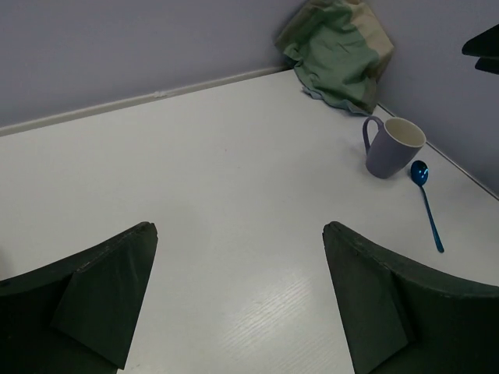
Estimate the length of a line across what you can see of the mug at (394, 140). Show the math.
Physical span ≈ 10.7 cm
Opposite edges: (394, 118), (394, 173)
Span in the image = 173 − 118 = 55 px
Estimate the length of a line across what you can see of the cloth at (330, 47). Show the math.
Physical span ≈ 28.5 cm
Opposite edges: (281, 32), (386, 66)
Span in the image = √((386 − 281)² + (66 − 32)²) = 110 px
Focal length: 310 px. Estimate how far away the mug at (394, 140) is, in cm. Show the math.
Depth = focal length × physical span ÷ span in the image = 310 × 10.7 ÷ 55 = 60.3 cm
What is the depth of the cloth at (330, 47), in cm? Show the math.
Depth = focal length × physical span ÷ span in the image = 310 × 28.5 ÷ 110 = 80.3 cm
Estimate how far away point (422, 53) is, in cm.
72.6
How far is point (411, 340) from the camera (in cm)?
6.8
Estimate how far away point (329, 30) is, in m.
0.789
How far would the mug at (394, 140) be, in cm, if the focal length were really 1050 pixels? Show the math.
Depth = focal length × physical span ÷ span in the image = 1050 × 10.7 ÷ 55 = 204.3 cm
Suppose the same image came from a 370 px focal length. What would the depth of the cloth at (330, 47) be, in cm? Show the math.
Depth = focal length × physical span ÷ span in the image = 370 × 28.5 ÷ 110 = 95.9 cm
